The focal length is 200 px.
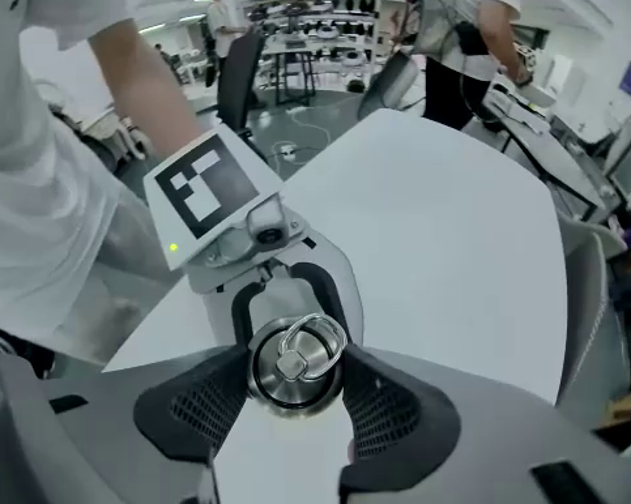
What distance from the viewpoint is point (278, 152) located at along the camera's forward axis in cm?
172.3

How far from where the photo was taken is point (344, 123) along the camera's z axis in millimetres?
2029

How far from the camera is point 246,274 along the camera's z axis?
0.141 meters

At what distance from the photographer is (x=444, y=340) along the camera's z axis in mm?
215

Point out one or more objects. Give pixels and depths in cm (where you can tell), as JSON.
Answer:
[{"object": "lid", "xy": [294, 363], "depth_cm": 8.7}, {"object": "ring handle", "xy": [307, 340]}]

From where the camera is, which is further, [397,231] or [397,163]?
[397,163]

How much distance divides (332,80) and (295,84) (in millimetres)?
609

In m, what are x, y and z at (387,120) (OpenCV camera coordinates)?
(0.218, -0.381, 0.505)

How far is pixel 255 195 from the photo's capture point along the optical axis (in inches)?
4.74

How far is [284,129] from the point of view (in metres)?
1.978

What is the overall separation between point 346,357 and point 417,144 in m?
0.532

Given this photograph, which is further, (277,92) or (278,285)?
(277,92)

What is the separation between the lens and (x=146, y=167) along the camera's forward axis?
1777 mm

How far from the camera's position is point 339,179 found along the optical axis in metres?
0.363

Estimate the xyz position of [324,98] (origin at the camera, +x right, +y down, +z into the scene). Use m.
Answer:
(0.185, -2.264, 2.490)

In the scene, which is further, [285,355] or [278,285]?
[278,285]

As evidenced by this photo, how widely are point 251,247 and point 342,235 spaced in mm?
186

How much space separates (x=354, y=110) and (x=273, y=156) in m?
1.432
